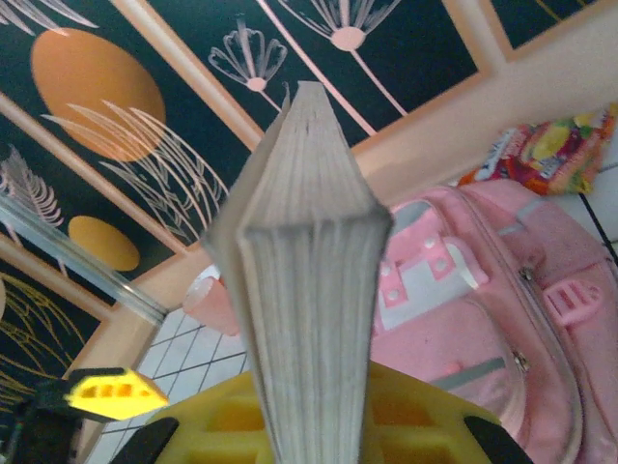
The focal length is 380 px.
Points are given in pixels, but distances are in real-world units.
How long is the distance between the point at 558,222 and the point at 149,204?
0.712 m

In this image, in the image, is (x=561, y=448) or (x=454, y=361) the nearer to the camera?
(x=561, y=448)

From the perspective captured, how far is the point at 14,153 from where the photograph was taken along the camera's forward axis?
76.2 centimetres

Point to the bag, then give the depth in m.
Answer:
(483, 319), 0.298 m

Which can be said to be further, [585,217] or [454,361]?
[585,217]

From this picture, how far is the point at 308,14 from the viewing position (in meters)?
0.488

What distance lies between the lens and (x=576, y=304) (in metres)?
0.283

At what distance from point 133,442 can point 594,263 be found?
359 mm

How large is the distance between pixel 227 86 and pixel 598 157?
0.486 metres

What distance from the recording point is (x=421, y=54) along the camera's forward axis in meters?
0.493

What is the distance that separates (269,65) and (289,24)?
6.2 cm

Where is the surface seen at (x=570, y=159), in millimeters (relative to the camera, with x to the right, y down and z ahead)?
(281, -83, 405)

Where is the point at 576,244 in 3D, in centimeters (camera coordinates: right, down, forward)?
(22.9, 0.7, 32.3)

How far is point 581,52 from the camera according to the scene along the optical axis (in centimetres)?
45.4

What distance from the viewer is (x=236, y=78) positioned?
567mm

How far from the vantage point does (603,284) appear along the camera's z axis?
11.50 inches

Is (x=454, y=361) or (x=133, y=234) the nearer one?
(x=454, y=361)

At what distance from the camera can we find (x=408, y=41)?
486 mm
